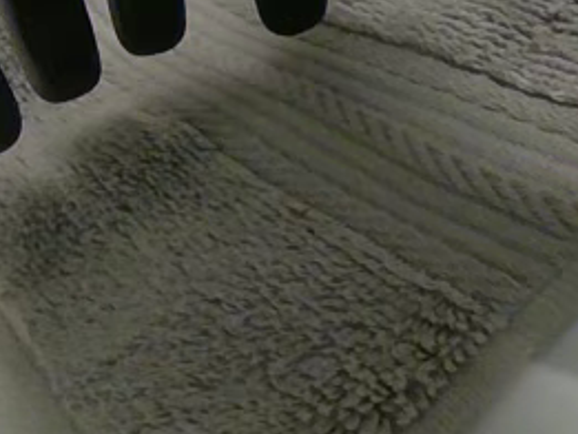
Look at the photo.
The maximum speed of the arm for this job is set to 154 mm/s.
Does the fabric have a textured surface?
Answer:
Yes, it does.
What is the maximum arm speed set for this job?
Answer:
The maximum arm speed is set to 154 mm/s.
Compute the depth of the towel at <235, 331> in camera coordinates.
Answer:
0.138 m, roughly.
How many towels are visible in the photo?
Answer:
There is one towel visible.
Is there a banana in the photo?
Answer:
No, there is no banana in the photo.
